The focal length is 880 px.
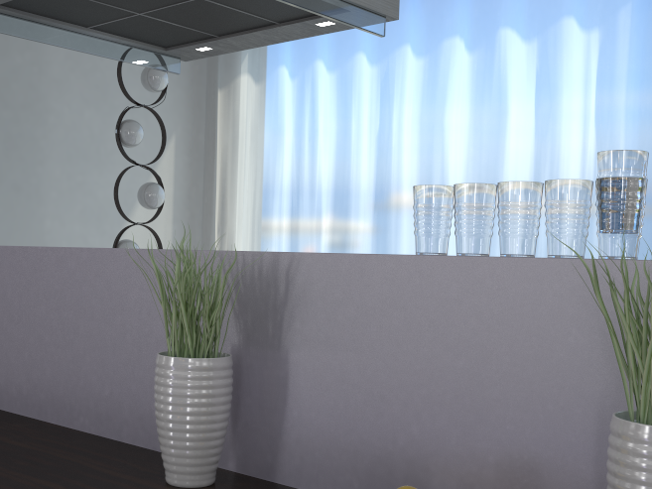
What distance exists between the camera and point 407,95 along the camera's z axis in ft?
16.8

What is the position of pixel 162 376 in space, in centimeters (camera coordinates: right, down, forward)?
(-30, 24, 160)

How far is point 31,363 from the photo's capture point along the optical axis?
2.24 metres

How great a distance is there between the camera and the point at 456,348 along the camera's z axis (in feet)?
4.71

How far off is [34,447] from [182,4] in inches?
55.5

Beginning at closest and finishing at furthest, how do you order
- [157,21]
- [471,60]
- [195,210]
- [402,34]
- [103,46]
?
[157,21] → [103,46] → [471,60] → [402,34] → [195,210]

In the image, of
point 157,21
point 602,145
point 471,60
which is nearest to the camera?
point 157,21

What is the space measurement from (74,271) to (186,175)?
13.4 ft

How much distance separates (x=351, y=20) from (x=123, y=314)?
113 centimetres

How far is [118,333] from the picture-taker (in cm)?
201

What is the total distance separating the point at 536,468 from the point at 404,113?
3.97m

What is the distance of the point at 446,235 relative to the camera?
1513mm

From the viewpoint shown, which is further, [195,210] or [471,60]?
[195,210]

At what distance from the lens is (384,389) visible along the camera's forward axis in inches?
60.0

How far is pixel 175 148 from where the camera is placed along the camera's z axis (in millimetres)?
6086

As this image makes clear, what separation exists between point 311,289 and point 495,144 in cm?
331

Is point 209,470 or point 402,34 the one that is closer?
point 209,470

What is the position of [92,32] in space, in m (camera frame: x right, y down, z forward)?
(-0.78, -0.71, 2.95)

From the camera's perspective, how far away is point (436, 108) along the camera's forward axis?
500 centimetres

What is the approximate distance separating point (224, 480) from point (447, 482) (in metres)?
0.46

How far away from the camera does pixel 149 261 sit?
1944 mm

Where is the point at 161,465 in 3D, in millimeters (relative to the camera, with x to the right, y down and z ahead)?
(-338, 454, 1772)

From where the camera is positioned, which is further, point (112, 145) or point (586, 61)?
point (112, 145)
